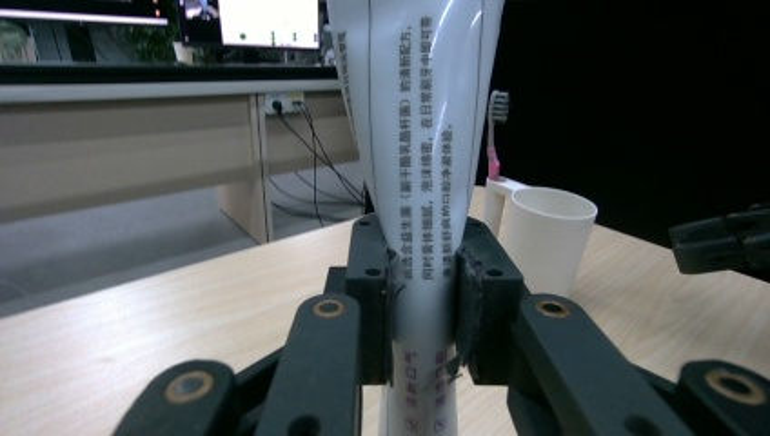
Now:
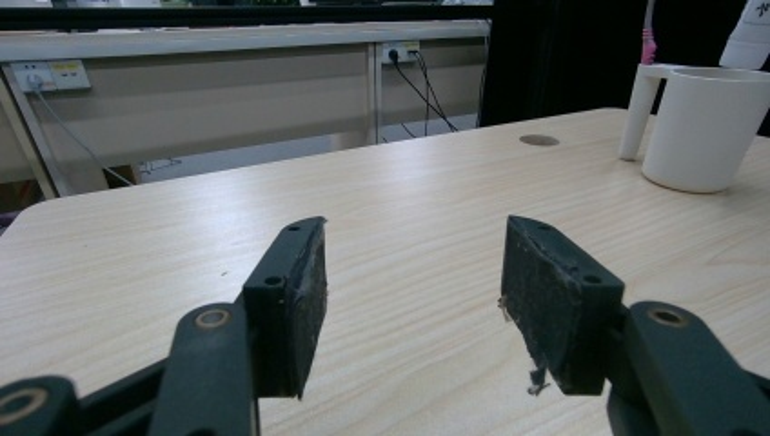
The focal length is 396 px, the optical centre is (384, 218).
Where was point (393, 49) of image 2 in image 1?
[276, 100]
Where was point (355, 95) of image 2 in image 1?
[237, 146]
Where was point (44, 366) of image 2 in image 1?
out of view
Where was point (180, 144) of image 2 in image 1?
[15, 208]
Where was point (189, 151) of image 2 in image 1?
[29, 216]
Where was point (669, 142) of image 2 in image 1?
[515, 263]
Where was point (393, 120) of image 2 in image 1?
[281, 169]
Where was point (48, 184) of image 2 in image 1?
out of view
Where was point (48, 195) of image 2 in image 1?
out of view
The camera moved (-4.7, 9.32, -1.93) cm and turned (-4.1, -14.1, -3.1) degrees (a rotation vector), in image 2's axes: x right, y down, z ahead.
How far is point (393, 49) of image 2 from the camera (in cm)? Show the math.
Match in image 1: (276, 100)
Lens distortion: small
With the camera's turn undone = (276, 100) rotated by (4.1, 14.1, 3.1) degrees = (382, 70)
Parallax in y = 70 − 49 = 21 px
Pixels from centre = 70 − 218 = -148 px
Depth = (focal length × move down − pixels from centre × move ahead) ÷ parallax = (396 × 9.32 − (-148) × (-1.93)) ÷ 21 = (3690.72 − 285.64) ÷ 21 = 3405.08 ÷ 21 = 162.1 cm
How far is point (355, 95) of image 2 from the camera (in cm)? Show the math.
Match in image 1: (237, 146)
Lens distortion: small
With the camera's turn undone = (237, 146) rotated by (4.1, 14.1, 3.1) degrees = (344, 116)
Parallax in y = 116 − 95 = 21 px
Pixels from centre = 116 − 218 = -102 px
Depth = (focal length × move down − pixels from centre × move ahead) ÷ parallax = (396 × 9.32 − (-102) × (-1.93)) ÷ 21 = (3690.72 − 196.86) ÷ 21 = 3493.86 ÷ 21 = 166.4 cm
